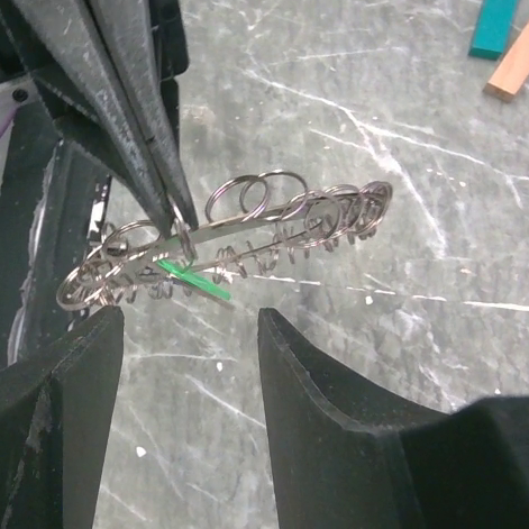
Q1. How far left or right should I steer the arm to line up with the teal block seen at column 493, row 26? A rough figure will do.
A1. For the teal block seen at column 493, row 26: 25 cm right.

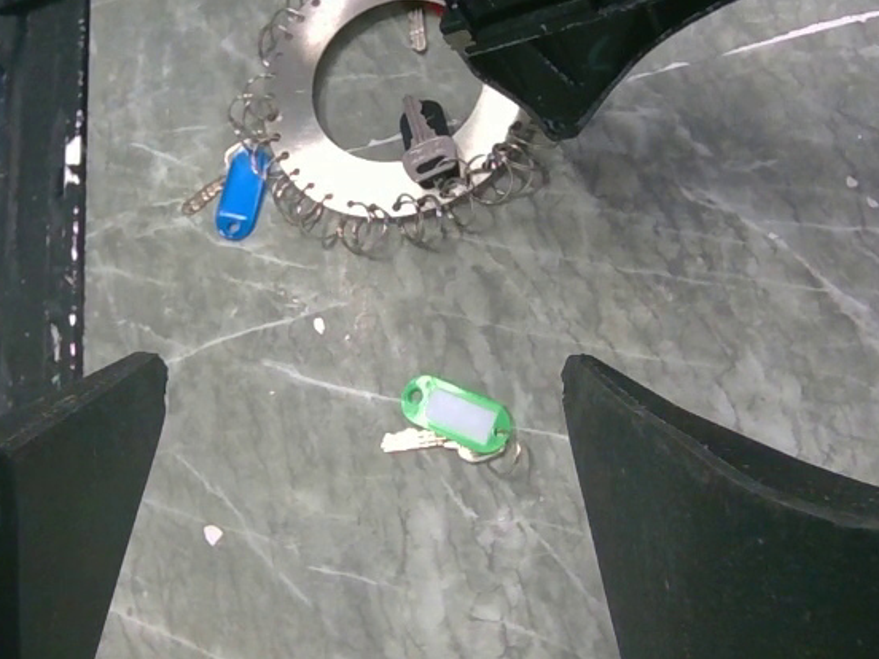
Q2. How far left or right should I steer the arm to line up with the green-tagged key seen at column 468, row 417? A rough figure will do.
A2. For the green-tagged key seen at column 468, row 417: 4 cm right.

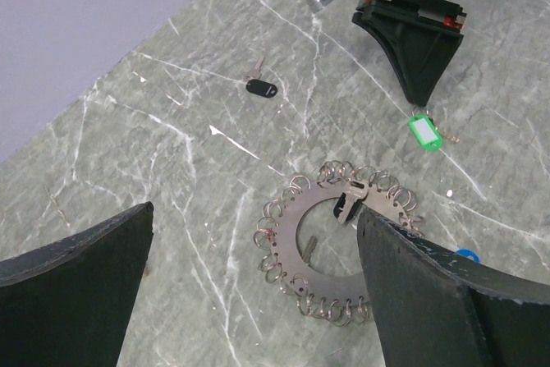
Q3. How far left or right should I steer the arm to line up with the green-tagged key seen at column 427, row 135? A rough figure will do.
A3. For the green-tagged key seen at column 427, row 135: 18 cm right.

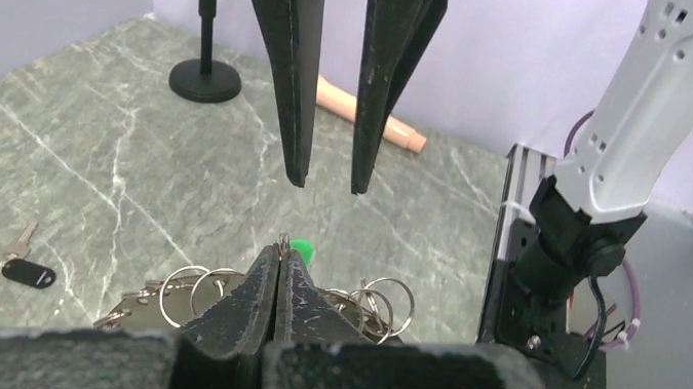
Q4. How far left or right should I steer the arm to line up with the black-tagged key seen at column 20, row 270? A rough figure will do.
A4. For the black-tagged key seen at column 20, row 270: 26 cm left.

